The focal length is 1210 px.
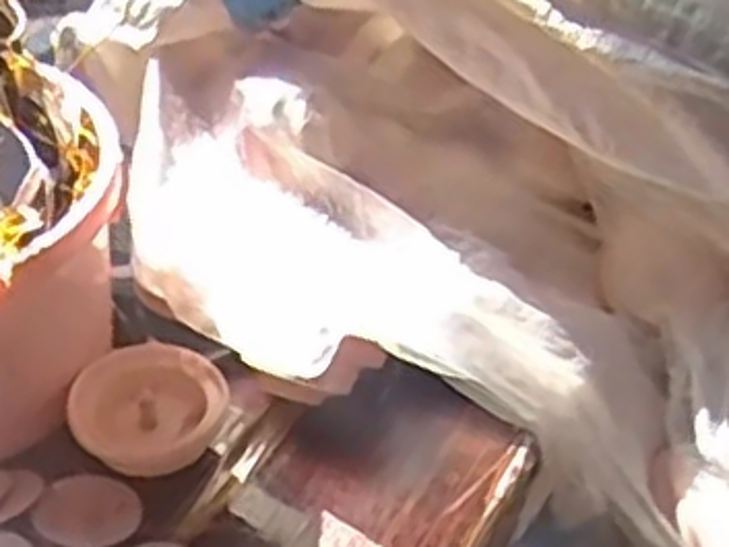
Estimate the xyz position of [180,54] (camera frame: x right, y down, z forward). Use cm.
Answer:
(-11.4, -13.4, 75.8)

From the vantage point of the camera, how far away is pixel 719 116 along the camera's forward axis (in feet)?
2.046

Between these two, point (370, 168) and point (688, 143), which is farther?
point (370, 168)

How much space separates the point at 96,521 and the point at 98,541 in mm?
12

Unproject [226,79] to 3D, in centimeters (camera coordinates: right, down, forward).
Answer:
(-8.6, -11.9, 75.8)

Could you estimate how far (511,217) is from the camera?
2.722 feet

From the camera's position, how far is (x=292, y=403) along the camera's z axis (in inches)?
25.28

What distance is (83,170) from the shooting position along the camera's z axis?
61.0 centimetres

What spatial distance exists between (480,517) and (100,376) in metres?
0.209

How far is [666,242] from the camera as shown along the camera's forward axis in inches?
28.52

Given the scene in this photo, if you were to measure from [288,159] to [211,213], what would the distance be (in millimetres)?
55

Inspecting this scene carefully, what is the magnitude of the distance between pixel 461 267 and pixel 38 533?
282 mm

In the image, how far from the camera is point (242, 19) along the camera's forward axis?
30.91 inches

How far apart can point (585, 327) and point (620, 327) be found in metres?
0.055

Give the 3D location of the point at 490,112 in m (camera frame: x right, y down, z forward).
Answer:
(0.079, -0.101, 0.780)

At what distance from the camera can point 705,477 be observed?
0.662m

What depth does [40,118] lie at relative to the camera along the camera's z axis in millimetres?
625

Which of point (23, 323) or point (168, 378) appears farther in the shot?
point (168, 378)

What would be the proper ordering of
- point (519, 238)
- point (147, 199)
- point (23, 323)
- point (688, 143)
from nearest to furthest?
point (23, 323) < point (688, 143) < point (147, 199) < point (519, 238)

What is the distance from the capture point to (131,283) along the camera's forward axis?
695 millimetres

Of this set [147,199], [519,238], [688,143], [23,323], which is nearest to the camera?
[23,323]

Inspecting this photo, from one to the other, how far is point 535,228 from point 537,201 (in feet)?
0.059

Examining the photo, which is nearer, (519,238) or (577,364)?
(577,364)
